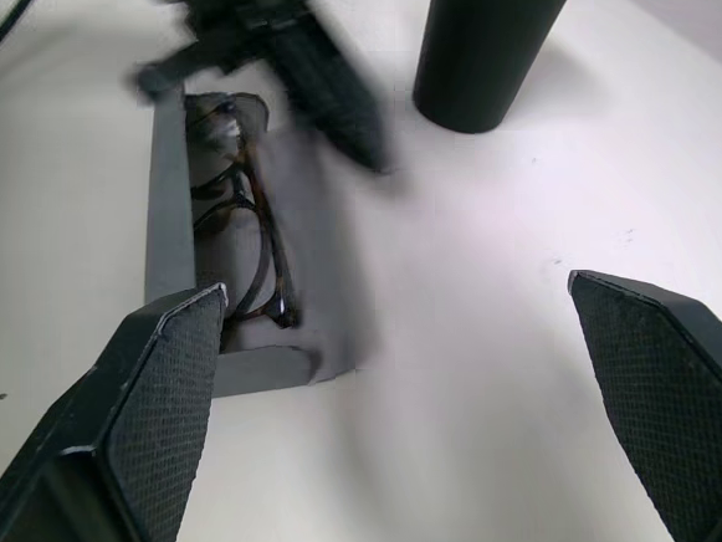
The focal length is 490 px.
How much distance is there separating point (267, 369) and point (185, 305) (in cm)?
10.2

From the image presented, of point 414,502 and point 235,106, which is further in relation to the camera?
point 235,106

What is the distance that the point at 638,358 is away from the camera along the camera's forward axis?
0.08m

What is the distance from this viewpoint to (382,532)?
0.513 ft

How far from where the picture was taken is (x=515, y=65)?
253 mm

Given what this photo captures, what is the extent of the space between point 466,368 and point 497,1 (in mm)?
161

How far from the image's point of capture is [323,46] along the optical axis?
0.21 metres

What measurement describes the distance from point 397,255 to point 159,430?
0.17 m

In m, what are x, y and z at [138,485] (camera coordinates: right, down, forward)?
(-0.029, 0.028, 0.062)

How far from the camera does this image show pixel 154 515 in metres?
0.07

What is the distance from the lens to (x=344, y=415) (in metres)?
0.18

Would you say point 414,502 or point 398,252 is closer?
point 414,502

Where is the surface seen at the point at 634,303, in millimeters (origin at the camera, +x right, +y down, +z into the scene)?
(45, 5, 82)

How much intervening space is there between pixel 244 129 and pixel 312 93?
1.98 inches

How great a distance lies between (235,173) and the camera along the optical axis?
23.7cm

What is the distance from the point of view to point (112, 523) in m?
0.06

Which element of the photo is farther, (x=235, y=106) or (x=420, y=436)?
(x=235, y=106)

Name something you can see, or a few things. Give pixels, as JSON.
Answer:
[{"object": "glasses", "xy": [250, 233]}]
